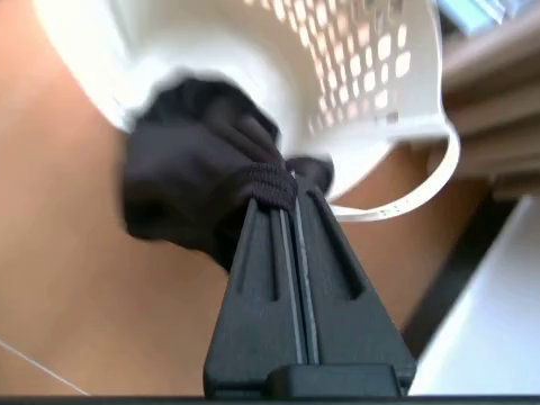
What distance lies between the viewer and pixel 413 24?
42.9 cm

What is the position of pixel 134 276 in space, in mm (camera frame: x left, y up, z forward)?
(234, -126, 613)

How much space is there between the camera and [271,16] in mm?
620

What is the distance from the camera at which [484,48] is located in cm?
51.9

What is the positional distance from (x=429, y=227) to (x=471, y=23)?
0.42 metres

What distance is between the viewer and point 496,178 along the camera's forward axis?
30.39 inches

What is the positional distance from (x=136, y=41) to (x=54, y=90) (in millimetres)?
162

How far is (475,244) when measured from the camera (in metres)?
0.74

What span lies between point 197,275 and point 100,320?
175 mm

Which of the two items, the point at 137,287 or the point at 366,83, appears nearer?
the point at 366,83

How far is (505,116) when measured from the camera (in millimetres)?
544

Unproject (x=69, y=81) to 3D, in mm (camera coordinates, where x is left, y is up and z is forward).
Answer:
(338, 203, 594)

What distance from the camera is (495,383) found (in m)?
0.56

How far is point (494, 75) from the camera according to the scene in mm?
537

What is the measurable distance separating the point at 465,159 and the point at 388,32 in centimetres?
32.4

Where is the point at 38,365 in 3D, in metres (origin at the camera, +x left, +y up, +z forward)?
(0.375, -0.263, 0.568)

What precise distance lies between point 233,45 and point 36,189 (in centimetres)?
41.7

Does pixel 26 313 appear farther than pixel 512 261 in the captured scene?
No

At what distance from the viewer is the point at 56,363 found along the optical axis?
22.64 inches

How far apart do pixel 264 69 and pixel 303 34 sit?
9.4 centimetres
